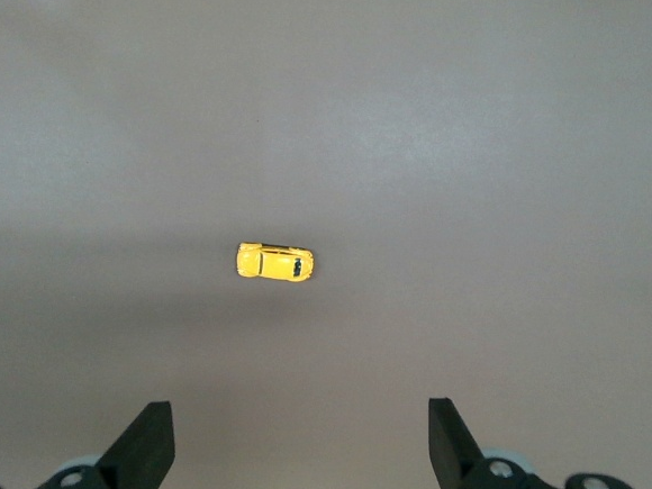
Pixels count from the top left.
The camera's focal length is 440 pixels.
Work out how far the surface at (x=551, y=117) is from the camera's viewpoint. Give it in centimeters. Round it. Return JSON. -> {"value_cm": 58}
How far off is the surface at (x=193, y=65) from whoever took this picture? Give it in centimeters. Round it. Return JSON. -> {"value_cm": 59}
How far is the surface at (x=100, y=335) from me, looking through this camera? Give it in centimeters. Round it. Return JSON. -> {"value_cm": 65}
